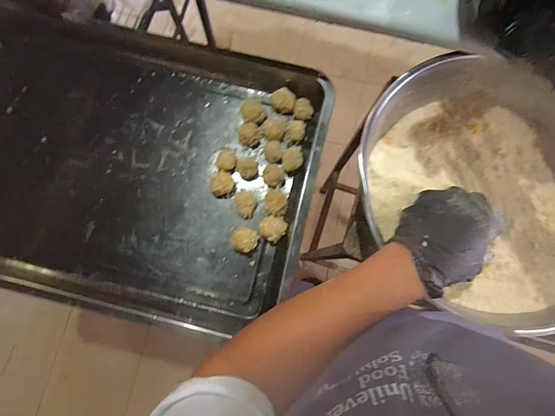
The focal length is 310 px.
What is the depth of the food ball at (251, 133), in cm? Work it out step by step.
Opposite edges: (250, 122), (250, 147)
Actual size: about 3.8 cm
Size in pixels = 147 - 122 = 25 px
Depth = focal length * actual size / size in pixels = 310 * 3.8 / 25 = 47.1 cm
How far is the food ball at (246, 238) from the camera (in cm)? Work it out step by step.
Opposite edges: (229, 239), (259, 239)
Actual size: about 4.1 cm
Size in pixels = 259 - 229 = 30 px
Depth = focal length * actual size / size in pixels = 310 * 4.1 / 30 = 42.4 cm
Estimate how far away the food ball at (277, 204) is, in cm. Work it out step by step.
Opposite edges: (276, 188), (276, 216)
Actual size: about 3.9 cm
Size in pixels = 216 - 188 = 28 px
Depth = focal length * actual size / size in pixels = 310 * 3.9 / 28 = 43.2 cm
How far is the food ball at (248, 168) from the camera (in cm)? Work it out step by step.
Opposite edges: (248, 156), (248, 181)
Actual size: about 3.6 cm
Size in pixels = 181 - 156 = 25 px
Depth = focal length * actual size / size in pixels = 310 * 3.6 / 25 = 44.6 cm
